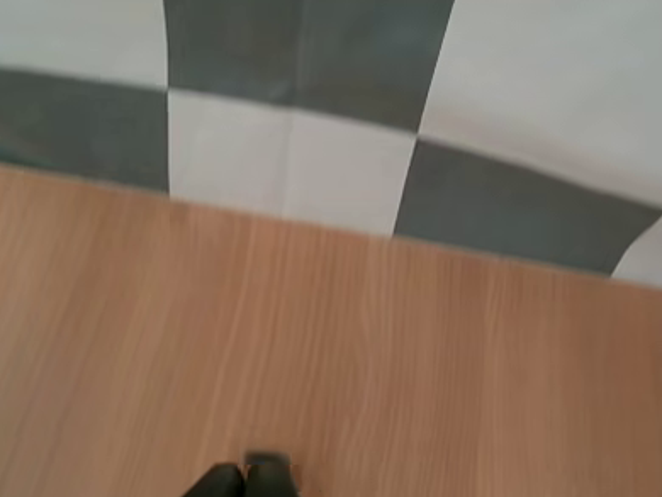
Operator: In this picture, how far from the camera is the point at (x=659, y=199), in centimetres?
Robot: 39.7 centimetres
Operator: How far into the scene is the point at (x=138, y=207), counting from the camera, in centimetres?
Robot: 45.4 centimetres
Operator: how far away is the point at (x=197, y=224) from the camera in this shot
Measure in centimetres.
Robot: 45.1 centimetres
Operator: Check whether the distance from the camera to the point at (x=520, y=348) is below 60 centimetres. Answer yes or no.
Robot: yes
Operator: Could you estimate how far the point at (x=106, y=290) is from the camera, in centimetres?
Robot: 41.7 centimetres
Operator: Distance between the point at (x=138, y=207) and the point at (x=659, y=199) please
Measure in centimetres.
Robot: 33.3 centimetres
